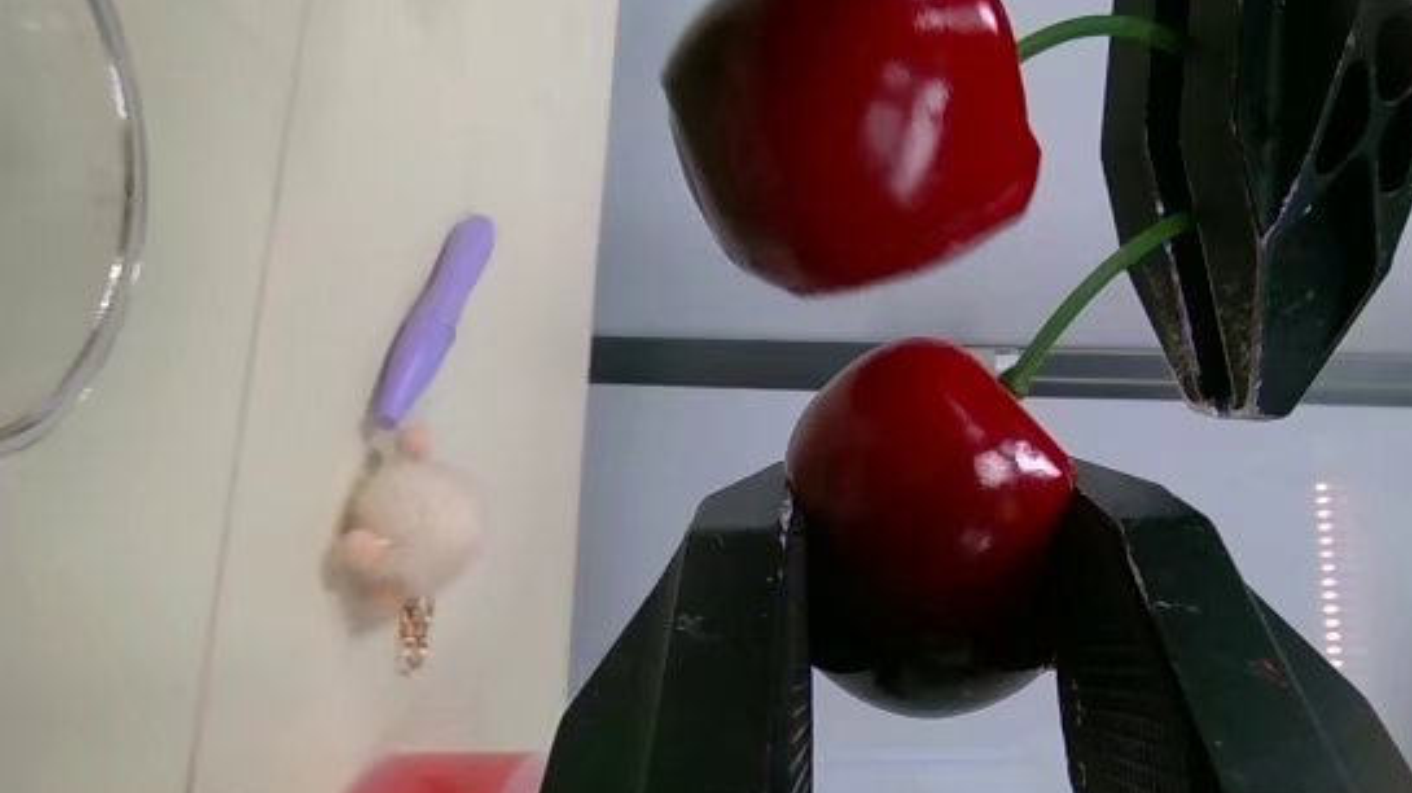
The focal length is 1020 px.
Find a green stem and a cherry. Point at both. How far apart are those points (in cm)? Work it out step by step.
Green stem: at (1143, 32), depth ≈ 9.8 cm
Cherry: at (843, 86), depth ≈ 7.5 cm
Gap across the image ≈ 3.2 cm
Depth gap = 9.8 - 7.5 = 2.3 cm
Total distance = √(gap across the image² + depth gap²) = √(3.2² + 2.3²) = 3.9 cm
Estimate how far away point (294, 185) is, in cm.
30.9
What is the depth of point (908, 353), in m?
0.086
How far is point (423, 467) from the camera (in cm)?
36.2
